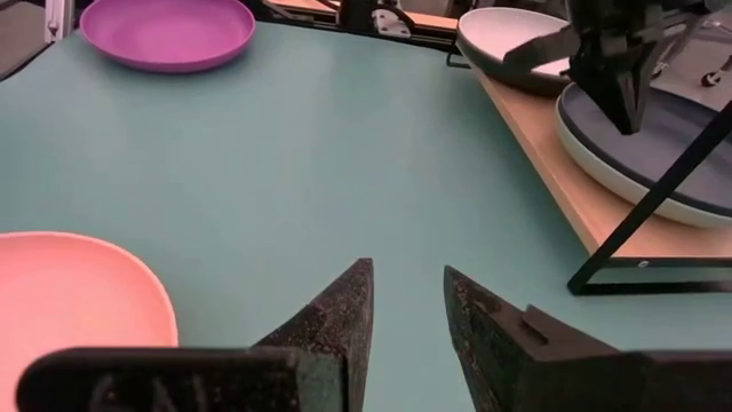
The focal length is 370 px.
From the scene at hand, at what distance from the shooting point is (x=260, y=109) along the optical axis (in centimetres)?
38.8

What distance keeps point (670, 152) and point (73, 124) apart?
1.819ft

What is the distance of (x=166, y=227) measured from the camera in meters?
0.269

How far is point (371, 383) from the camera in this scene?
21.7 cm

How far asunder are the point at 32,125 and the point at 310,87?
0.262 metres

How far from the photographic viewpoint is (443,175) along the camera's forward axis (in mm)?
360

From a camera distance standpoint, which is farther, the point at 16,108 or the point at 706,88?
the point at 706,88

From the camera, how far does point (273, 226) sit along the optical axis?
286 millimetres

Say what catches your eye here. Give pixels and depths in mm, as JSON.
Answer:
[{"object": "slanted brace", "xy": [662, 196], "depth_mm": 221}]

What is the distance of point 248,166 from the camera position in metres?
0.326

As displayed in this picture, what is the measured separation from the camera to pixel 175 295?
0.235 metres

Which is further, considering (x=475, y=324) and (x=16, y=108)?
(x=16, y=108)

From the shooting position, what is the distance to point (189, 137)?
0.340 metres

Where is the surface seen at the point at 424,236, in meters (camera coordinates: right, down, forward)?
(0.046, 0.023, 0.303)

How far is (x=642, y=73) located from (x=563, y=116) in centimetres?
6.7

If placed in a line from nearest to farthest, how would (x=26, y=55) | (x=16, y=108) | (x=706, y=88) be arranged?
1. (x=16, y=108)
2. (x=26, y=55)
3. (x=706, y=88)

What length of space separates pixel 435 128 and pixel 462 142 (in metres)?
0.034

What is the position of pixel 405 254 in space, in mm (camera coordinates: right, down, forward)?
(29, 36, 288)
